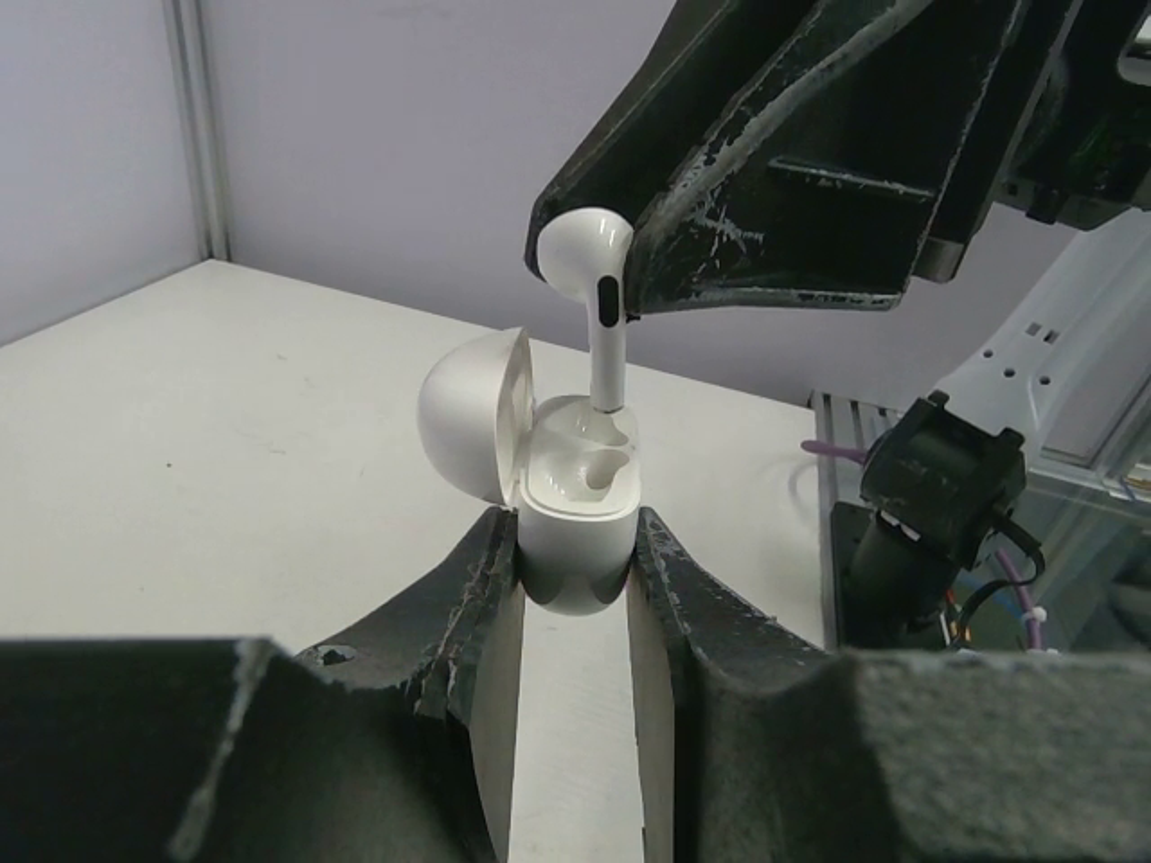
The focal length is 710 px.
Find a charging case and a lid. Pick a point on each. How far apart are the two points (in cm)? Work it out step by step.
Charging case: at (558, 459), depth ≈ 12.2 cm
Lid: at (477, 391), depth ≈ 11.4 cm
Difference across the image ≈ 1.7 cm
Depth difference = 12.2 - 11.4 = 0.8 cm
Total distance = √(difference across the image² + depth difference²) = √(1.7² + 0.8²) = 1.9 cm
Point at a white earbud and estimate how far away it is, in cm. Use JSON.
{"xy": [581, 247], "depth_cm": 10.9}
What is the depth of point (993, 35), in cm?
13.0
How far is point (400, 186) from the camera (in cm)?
76.0
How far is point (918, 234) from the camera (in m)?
0.14
